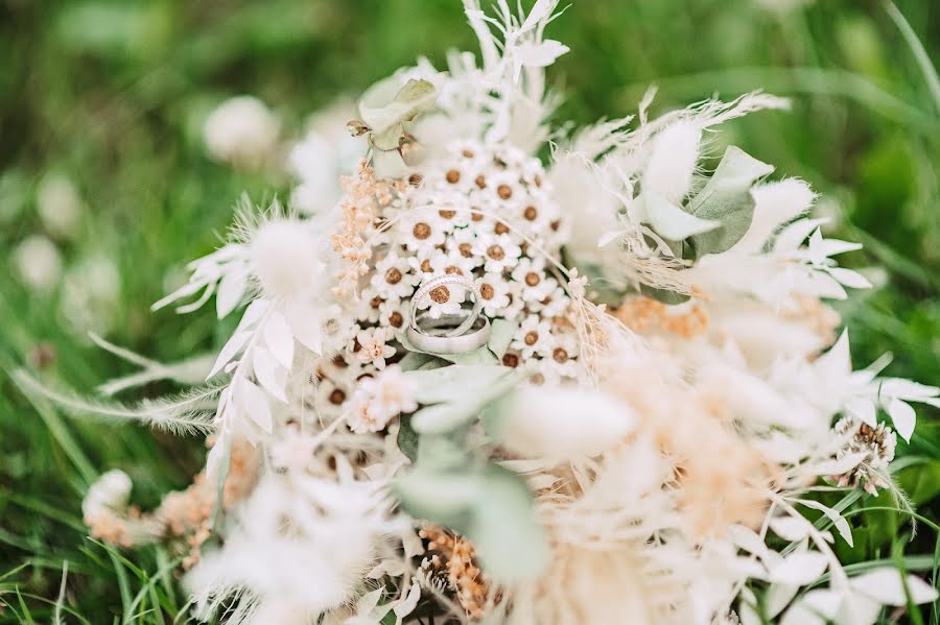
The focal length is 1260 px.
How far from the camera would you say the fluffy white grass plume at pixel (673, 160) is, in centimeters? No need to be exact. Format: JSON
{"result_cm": 34}
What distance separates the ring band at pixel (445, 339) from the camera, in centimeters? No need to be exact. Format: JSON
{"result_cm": 33}
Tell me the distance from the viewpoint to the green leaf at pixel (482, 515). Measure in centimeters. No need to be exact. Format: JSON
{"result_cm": 29}
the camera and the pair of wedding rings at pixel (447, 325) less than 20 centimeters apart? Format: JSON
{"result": false}
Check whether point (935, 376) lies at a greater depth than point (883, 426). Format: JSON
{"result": true}
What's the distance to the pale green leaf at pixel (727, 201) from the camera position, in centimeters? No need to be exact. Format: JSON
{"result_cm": 34}
